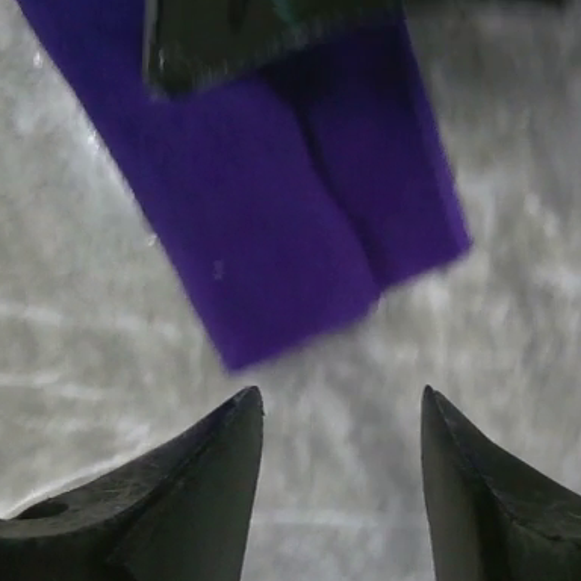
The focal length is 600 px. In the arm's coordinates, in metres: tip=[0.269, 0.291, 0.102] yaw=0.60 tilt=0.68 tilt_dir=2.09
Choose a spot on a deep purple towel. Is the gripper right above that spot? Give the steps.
Deep purple towel: pixel (292, 186)
Where the gripper would land: (334, 333)
Error right in the image ≈ -0.014 m
Error up in the image ≈ 0.056 m
Image right, in the arm's axes = (cos(yaw), sin(yaw)) = (cos(0.60), sin(0.60)) = (0.825, 0.565)
Image up, in the arm's axes = (-sin(yaw), cos(yaw)) = (-0.565, 0.825)
Move = error right · image right + error up · image up = -0.014 · (0.825, 0.565) + 0.056 · (-0.565, 0.825) = (-0.043, 0.038) m
Goal = tip + move = (0.269, 0.291) + (-0.043, 0.038) = (0.226, 0.329) m
Length of the move = √((-0.043)² + 0.038²) = 0.057 m
Lined up (within 0.02 m)? 0.057 ≥ 0.02, so no
